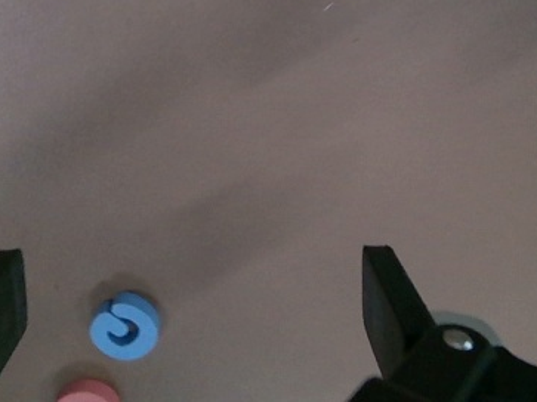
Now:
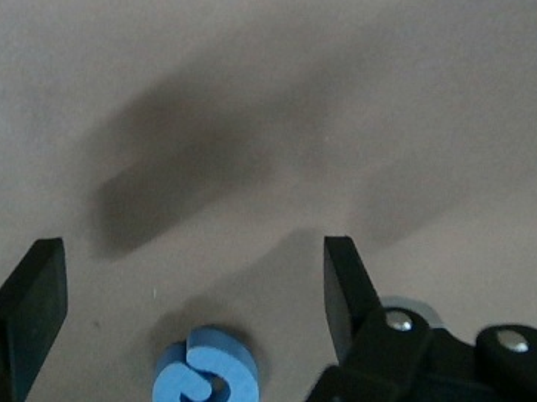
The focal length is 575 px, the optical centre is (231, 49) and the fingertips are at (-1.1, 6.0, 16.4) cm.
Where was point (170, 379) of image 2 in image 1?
[101, 322]
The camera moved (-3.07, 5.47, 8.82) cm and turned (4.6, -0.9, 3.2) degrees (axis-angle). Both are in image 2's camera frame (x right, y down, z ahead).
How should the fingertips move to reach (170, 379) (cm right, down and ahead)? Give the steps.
In image 1: (101, 322)
Lens distortion: small
Corrected for the turn = (101, 322) rotated by (-4.6, 0.9, -3.2) degrees = (122, 387)
Disparity in x = 122 − 170 = -48 px
Pixels from centre = 122 − 231 = -109 px
Depth = (focal length × move right − pixels from centre × move ahead) / disparity = (575 × (-3.07) − (-109) × 8.82) / (-48) = (-1765.25 − (-961.38)) / (-48) = -803.87 / (-48) = 16.7 cm
Right of the camera = (x − centre x) × depth / focal length = (170 − 231) × 16.7 / 575 = -1.8 cm
Down from the camera = (y − centre y) × depth / focal length = (379 − 49) × 16.7 / 575 = 9.6 cm
Offset = (right, down, depth) − fingertips = (-1.8, 9.6, 16.7) − (-1.1, 6.0, 16.4) = (-0.7, 3.6, 0.3) cm
Between the fingers? no
